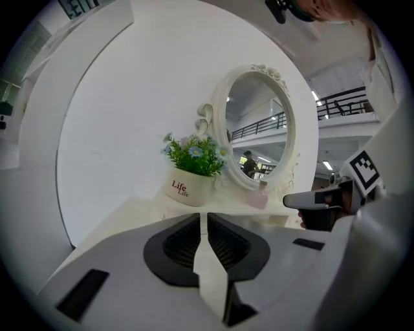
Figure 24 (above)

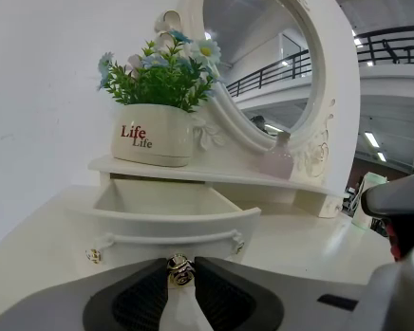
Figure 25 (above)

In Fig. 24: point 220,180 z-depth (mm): 366
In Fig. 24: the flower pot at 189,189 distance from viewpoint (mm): 220
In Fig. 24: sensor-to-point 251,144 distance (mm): 403
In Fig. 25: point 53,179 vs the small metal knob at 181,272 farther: point 53,179
